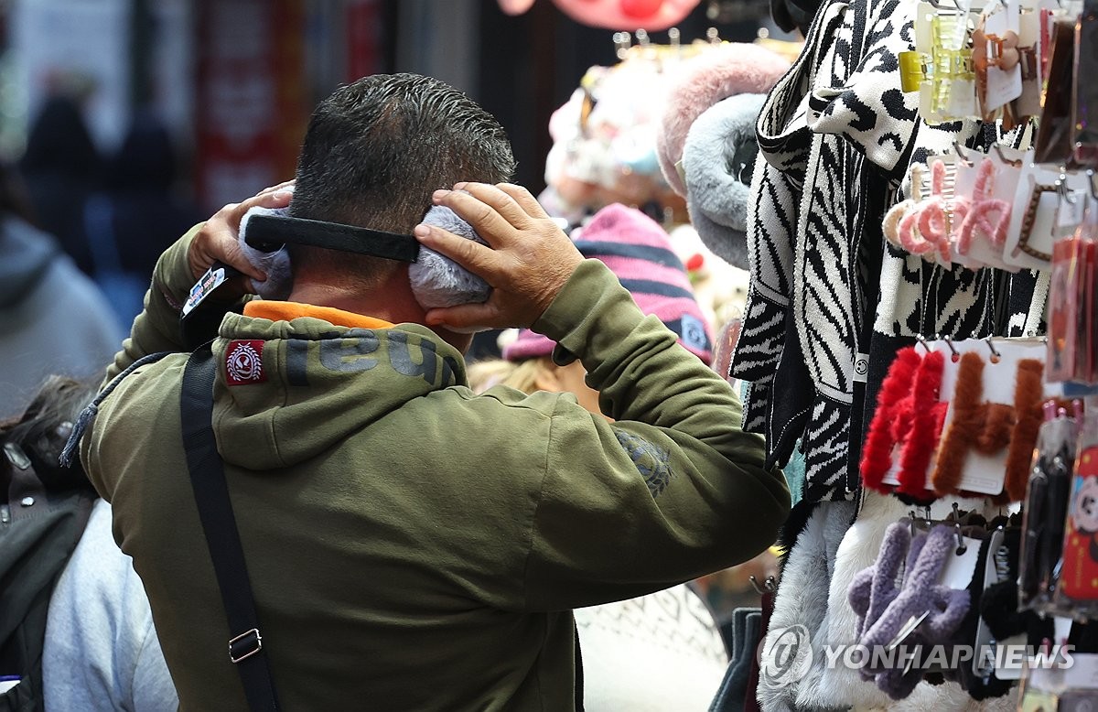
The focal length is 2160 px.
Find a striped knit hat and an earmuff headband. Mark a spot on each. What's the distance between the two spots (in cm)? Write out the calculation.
Striped knit hat: at (637, 275), depth ≈ 237.1 cm
Earmuff headband: at (328, 236), depth ≈ 162.5 cm
Gap across the image ≈ 26.2 cm
Depth gap = 237.1 − 162.5 = 74.6 cm
Distance = √(gap across the image² + depth gap²) = √(26.2² + 74.6²) = 79.1 cm
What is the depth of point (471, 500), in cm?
157.9
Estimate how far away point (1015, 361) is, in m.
1.372
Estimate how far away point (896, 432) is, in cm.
140.3
